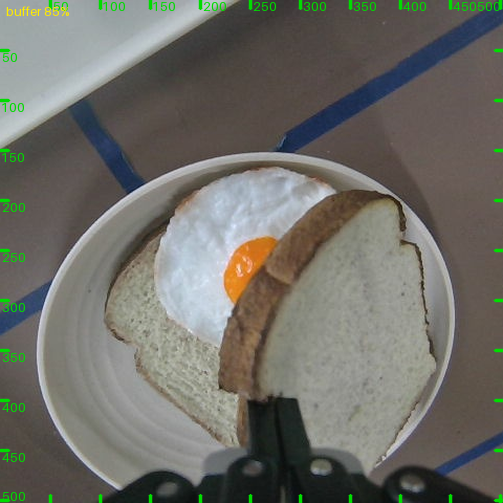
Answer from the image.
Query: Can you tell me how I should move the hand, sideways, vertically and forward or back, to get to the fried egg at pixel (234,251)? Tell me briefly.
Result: Roughly 13 mm to the left, 52 mm up and 54 mm forward.
